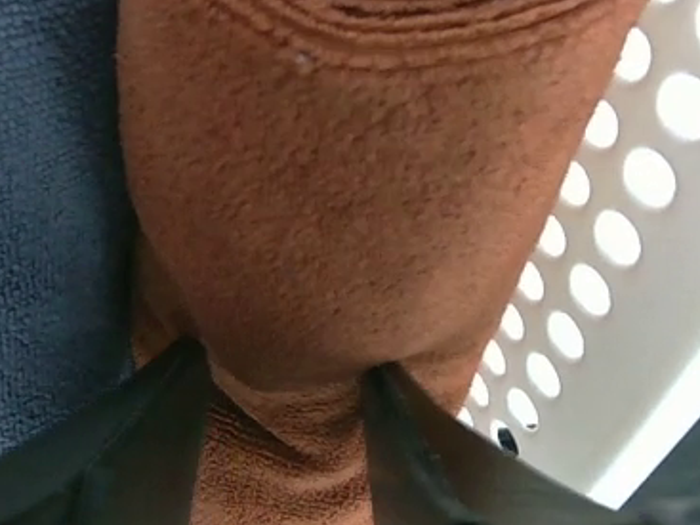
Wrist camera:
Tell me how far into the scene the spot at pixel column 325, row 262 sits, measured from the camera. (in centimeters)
That's 10.6 centimeters.

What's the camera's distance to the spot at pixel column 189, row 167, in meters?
Somewhere near 0.099 meters.

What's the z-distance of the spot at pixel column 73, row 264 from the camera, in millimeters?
Estimated at 115 millimeters.

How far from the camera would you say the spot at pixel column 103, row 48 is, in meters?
Close to 0.099 meters.

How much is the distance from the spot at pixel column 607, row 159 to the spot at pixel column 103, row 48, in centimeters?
roughly 7.2 centimeters

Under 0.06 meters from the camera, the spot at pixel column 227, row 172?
nope

